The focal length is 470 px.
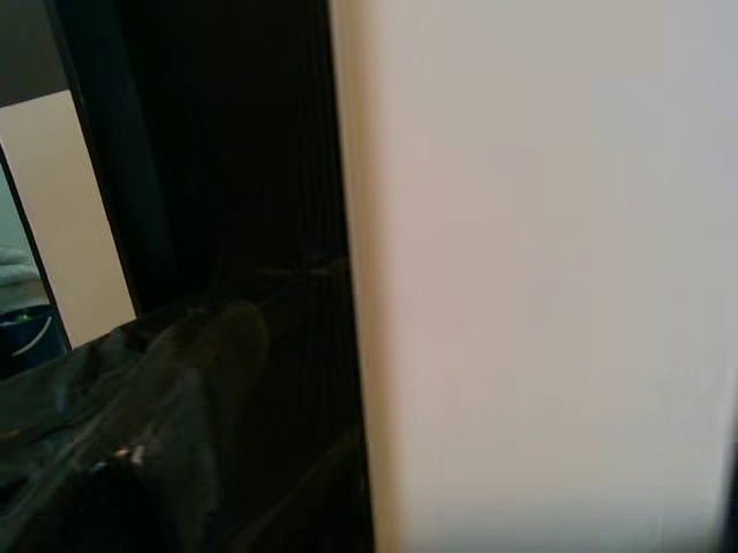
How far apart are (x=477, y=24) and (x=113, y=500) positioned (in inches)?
2.86

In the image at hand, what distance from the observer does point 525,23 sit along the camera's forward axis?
56mm

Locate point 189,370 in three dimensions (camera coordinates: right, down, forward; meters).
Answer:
(-0.026, 0.014, 0.067)

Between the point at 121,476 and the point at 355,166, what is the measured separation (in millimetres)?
50

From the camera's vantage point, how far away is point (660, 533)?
74 millimetres

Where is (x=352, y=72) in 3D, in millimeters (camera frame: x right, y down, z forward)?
(-2, -27, 62)

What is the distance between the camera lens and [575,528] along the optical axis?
77 millimetres

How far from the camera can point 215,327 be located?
73 millimetres

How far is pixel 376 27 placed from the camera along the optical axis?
6.1 centimetres

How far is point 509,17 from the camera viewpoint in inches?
2.22

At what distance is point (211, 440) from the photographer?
0.069 meters

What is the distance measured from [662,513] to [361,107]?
76 mm

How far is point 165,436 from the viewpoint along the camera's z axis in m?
0.060

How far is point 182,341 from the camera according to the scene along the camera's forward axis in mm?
68

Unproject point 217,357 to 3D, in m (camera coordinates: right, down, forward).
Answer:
(-0.023, 0.013, 0.071)

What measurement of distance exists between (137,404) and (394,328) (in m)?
0.038

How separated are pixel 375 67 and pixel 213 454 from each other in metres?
0.060
